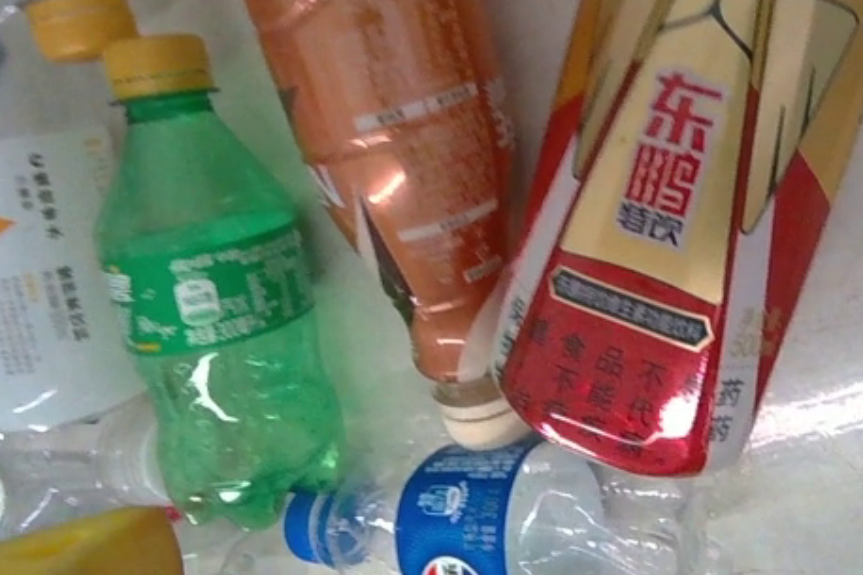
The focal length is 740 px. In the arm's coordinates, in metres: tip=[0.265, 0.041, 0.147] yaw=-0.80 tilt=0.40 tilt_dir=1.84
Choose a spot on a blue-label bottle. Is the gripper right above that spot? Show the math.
Blue-label bottle: at (526, 555)
Spot straight below the gripper: (659, 344)
Gap right in the image ~ -0.036 m
Gap up in the image ~ -0.070 m
Image right, in the arm's axes = (cos(yaw), sin(yaw)) = (cos(-0.80), sin(-0.80)) = (0.697, -0.717)
Image up, in the arm's axes = (-sin(yaw), cos(yaw)) = (0.717, 0.697)
Move = gap right * image right + gap up * image up = -0.036 * (0.697, -0.717) + (-0.070) * (0.717, 0.697) = (-0.075, -0.023) m
New position = tip + move = (0.265, 0.041) + (-0.075, -0.023) = (0.190, 0.018) m
Distance to move = sqrt((-0.075)**2 + (-0.023)**2) = 0.078 m
Lined up (within 0.02 m)? 0.078 >= 0.02, so no
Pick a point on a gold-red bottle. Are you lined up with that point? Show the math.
Gold-red bottle: at (713, 187)
Spot straight below the gripper: (659, 344)
Gap right in the image ~ 0.009 m
Gap up in the image ~ 0.034 m
Image right, in the arm's axes = (cos(yaw), sin(yaw)) = (cos(-0.80), sin(-0.80)) = (0.697, -0.717)
Image up, in the arm's axes = (-sin(yaw), cos(yaw)) = (0.717, 0.697)
Move = gap right * image right + gap up * image up = 0.009 * (0.697, -0.717) + 0.034 * (0.717, 0.697) = (0.031, 0.017) m
New position = tip + move = (0.265, 0.041) + (0.031, 0.017) = (0.296, 0.058) m
Distance to move = sqrt(0.031**2 + 0.017**2) = 0.035 m
Lined up (within 0.02 m)? 0.035 >= 0.02, so no
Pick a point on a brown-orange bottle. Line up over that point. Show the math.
Brown-orange bottle: at (394, 93)
Spot straight below the gripper: (659, 344)
Gap right in the image ~ -0.067 m
Gap up in the image ~ 0.051 m
Image right, in the arm's axes = (cos(yaw), sin(yaw)) = (cos(-0.80), sin(-0.80)) = (0.697, -0.717)
Image up, in the arm's axes = (-sin(yaw), cos(yaw)) = (0.717, 0.697)
Move = gap right * image right + gap up * image up = -0.067 * (0.697, -0.717) + 0.051 * (0.717, 0.697) = (-0.010, 0.084) m
New position = tip + move = (0.265, 0.041) + (-0.010, 0.084) = (0.255, 0.125) m
Distance to move = sqrt((-0.010)**2 + 0.084**2) = 0.085 m
Already lined up (within 0.02 m)? 0.085 >= 0.02, so no
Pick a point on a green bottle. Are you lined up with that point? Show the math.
Green bottle: at (213, 321)
Spot straight below the gripper: (659, 344)
Gap right in the image ~ -0.138 m
Gap up in the image ~ -0.015 m (as if seen from straight overhead; perspective puts the point's pixel above the landing spot)
Image right, in the arm's axes = (cos(yaw), sin(yaw)) = (cos(-0.80), sin(-0.80)) = (0.697, -0.717)
Image up, in the arm's axes = (-sin(yaw), cos(yaw)) = (0.717, 0.697)
Move = gap right * image right + gap up * image up = -0.138 * (0.697, -0.717) + (-0.015) * (0.717, 0.697) = (-0.107, 0.088) m
New position = tip + move = (0.265, 0.041) + (-0.107, 0.088) = (0.158, 0.129) m
Distance to move = sqrt((-0.107)**2 + 0.088**2) = 0.139 m
Lined up (within 0.02 m)? 0.139 >= 0.02, so no
